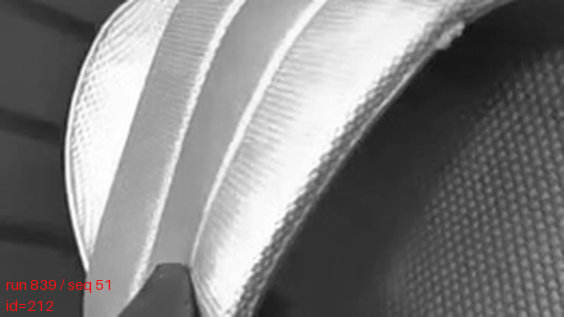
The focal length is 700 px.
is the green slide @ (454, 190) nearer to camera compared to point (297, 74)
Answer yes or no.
no
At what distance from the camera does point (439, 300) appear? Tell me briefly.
Its depth is about 14.7 cm.
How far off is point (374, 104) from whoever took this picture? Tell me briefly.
8.6 cm.
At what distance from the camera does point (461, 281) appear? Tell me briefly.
I'd say 14.5 cm.
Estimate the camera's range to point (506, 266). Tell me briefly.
The depth is 14.2 cm.
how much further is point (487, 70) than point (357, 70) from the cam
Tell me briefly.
I'd say 4.9 cm.
